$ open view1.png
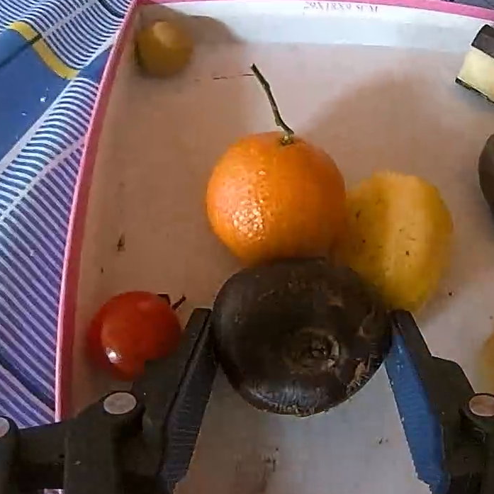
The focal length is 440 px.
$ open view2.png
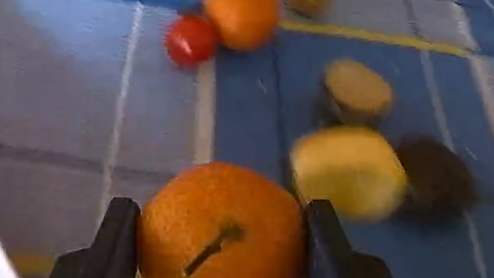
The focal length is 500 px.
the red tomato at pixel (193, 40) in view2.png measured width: 3 cm
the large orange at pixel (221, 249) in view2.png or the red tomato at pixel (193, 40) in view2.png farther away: the red tomato
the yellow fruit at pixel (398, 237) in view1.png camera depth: 12 cm
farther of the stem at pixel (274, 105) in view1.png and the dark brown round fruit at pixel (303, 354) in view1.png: the stem
